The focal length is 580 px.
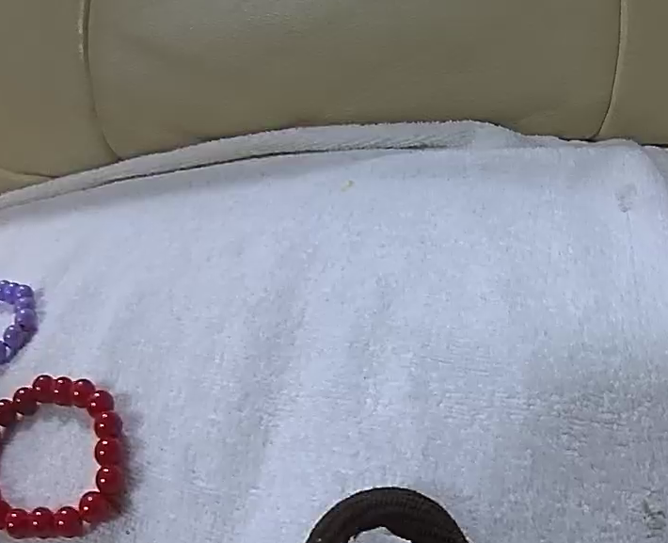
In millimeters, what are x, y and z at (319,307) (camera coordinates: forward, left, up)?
(193, 5, -12)

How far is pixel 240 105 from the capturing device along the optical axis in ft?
0.95

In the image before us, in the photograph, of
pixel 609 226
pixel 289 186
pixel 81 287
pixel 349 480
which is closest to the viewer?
pixel 349 480

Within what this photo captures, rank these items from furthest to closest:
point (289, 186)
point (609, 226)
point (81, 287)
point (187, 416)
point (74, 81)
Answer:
point (74, 81)
point (289, 186)
point (81, 287)
point (609, 226)
point (187, 416)

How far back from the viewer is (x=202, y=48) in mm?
282

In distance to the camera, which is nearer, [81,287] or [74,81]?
[81,287]

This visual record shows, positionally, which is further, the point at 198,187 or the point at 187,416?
the point at 198,187

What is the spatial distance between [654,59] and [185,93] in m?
0.23

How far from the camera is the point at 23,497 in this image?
157 mm

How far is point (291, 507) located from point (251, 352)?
0.06 metres

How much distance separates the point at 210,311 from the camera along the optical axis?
0.20m

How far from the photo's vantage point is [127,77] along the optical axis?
0.964 ft

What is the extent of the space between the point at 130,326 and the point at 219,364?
47 millimetres

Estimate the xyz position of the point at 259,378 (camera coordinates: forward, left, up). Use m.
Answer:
(0.175, 0.023, -0.032)

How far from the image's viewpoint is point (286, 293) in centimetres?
20.1

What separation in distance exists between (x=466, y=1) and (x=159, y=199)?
0.17m

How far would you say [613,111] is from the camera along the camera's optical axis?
258 millimetres

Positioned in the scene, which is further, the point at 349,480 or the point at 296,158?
the point at 296,158

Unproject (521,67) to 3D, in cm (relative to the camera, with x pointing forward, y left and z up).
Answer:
(25.8, -8.3, 10.3)

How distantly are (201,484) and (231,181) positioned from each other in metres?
0.16

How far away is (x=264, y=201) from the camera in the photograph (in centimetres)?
25.3

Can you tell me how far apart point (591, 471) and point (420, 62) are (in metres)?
0.21

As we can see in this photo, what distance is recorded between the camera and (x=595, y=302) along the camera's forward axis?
172 mm
